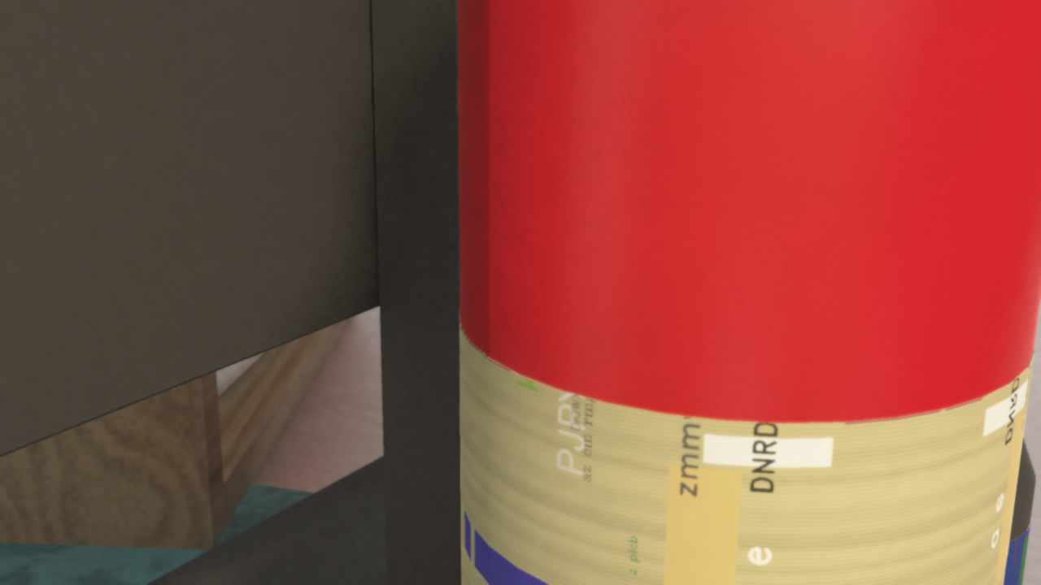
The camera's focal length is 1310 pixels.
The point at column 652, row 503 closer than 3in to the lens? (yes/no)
no
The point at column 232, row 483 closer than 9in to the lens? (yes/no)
no
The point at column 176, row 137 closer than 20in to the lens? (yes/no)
yes
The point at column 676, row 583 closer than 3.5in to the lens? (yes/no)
no
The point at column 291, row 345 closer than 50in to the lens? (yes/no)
yes
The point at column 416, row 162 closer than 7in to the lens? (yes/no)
no
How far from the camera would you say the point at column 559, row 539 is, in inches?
7.2in
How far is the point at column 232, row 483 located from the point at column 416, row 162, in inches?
7.9in
